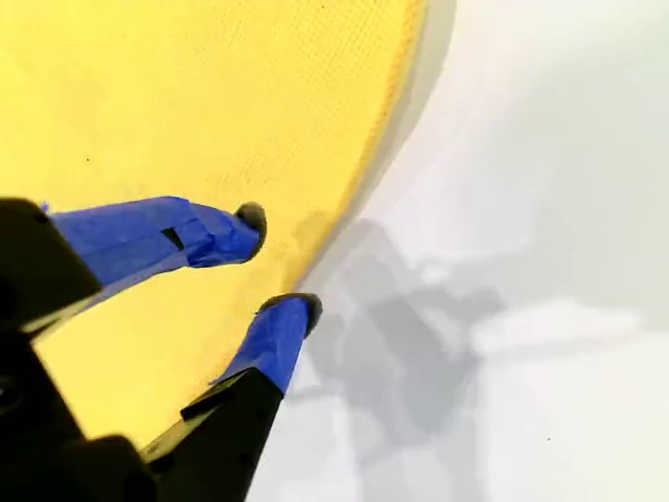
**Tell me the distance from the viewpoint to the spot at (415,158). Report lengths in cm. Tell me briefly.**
That's 16.9 centimeters.

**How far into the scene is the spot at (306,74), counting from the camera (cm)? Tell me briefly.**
15.9 centimeters from the camera.

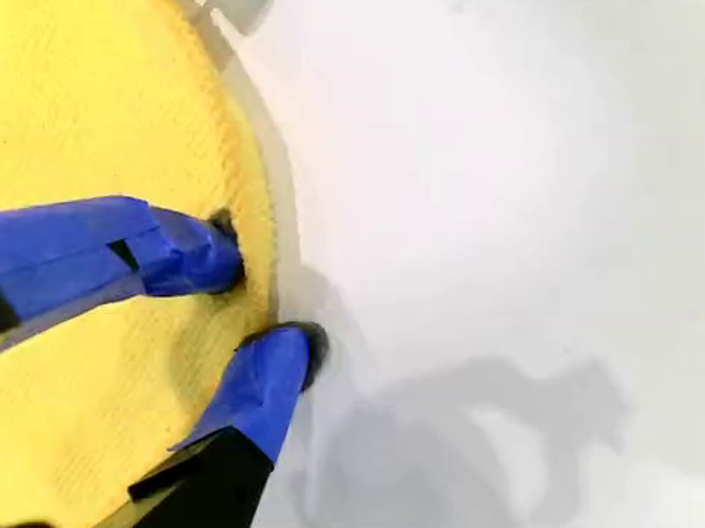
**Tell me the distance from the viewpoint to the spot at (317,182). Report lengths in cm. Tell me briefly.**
That's 15.6 centimeters.

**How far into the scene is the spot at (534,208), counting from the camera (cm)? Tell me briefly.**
13.9 centimeters from the camera.

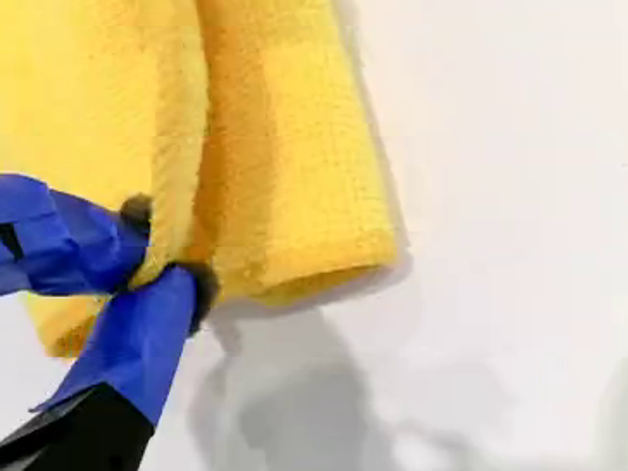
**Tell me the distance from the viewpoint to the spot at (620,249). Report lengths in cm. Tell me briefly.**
That's 13.6 centimeters.

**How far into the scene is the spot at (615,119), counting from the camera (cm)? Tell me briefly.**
13.6 centimeters from the camera.

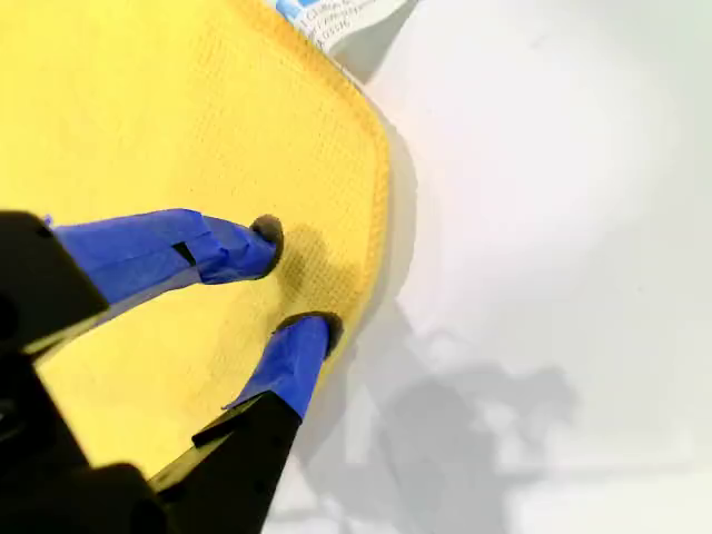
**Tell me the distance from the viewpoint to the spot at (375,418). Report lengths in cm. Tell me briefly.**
That's 17.1 centimeters.

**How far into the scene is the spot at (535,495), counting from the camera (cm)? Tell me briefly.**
15.4 centimeters from the camera.

